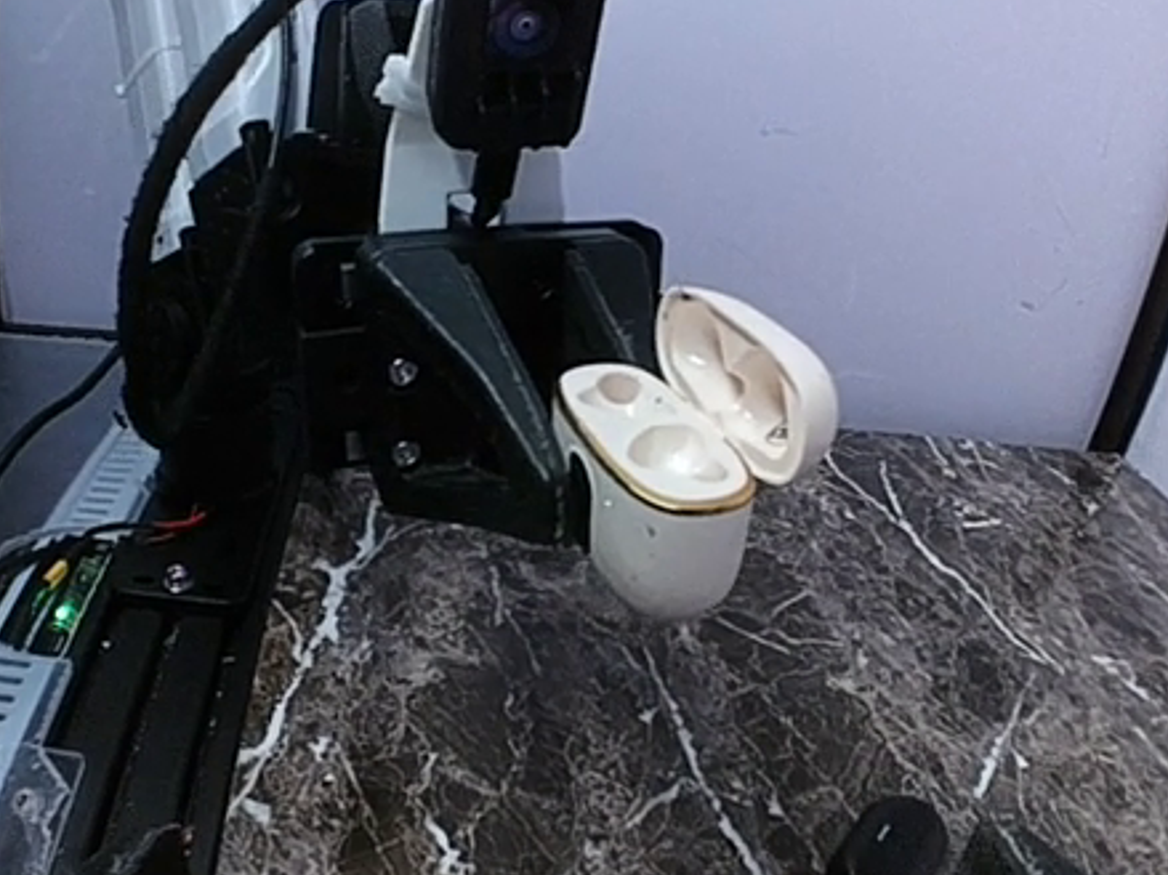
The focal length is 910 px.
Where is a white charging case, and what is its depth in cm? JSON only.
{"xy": [677, 450], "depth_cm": 15.4}
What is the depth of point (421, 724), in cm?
36.4
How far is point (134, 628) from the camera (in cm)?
37.6
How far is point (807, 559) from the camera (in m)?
0.524
